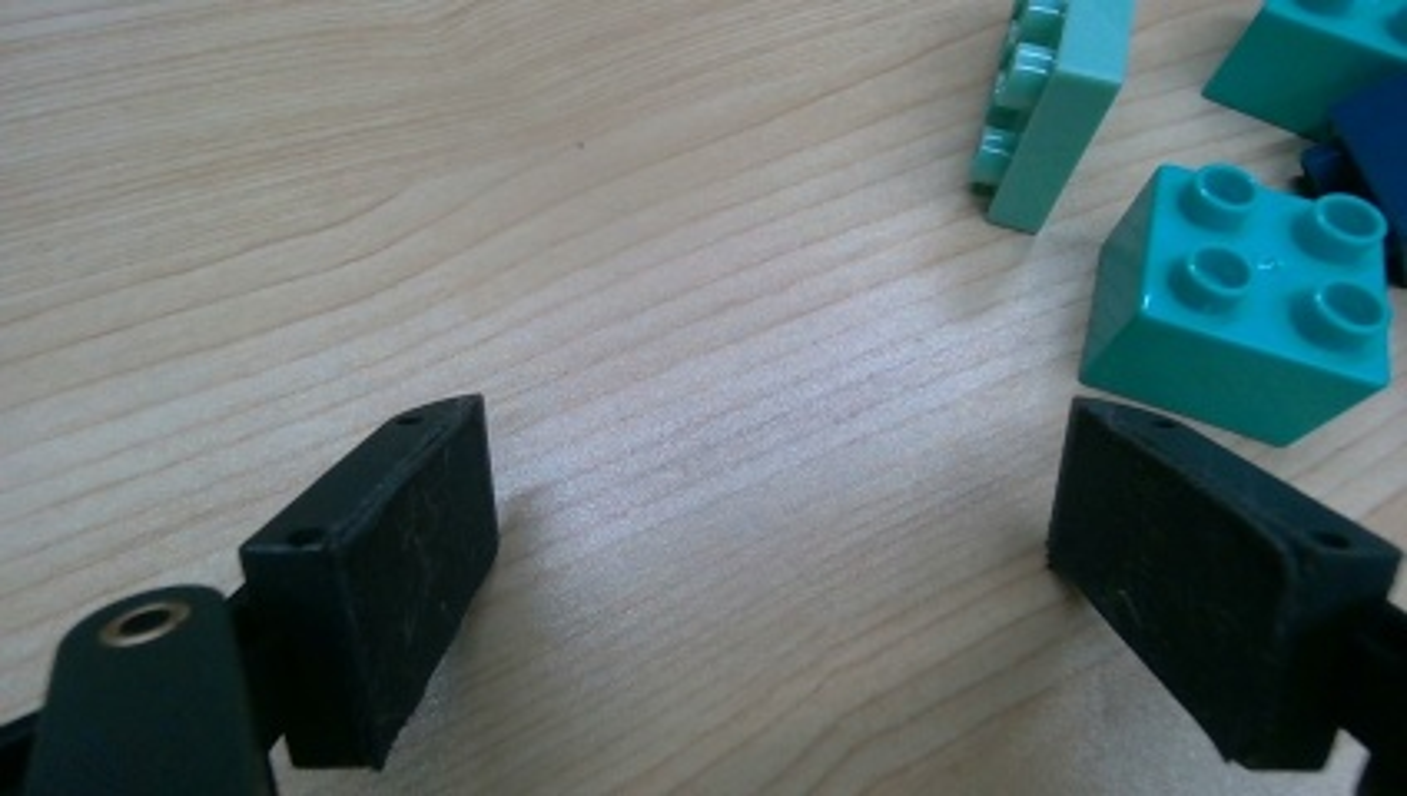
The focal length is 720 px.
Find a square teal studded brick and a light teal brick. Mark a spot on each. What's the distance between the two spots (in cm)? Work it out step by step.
Square teal studded brick: pixel (1246, 300), depth ≈ 9.9 cm
Light teal brick: pixel (1053, 101), depth ≈ 10.7 cm
Gap in the image plane ≈ 3.9 cm
Depth gap = 10.7 - 9.9 = 0.8 cm
Total distance = √(gap in the image plane² + depth gap²) = √(3.9² + 0.8²) = 4.0 cm
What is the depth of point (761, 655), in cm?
9.5
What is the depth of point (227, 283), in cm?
12.4
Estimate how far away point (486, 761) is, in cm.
8.9
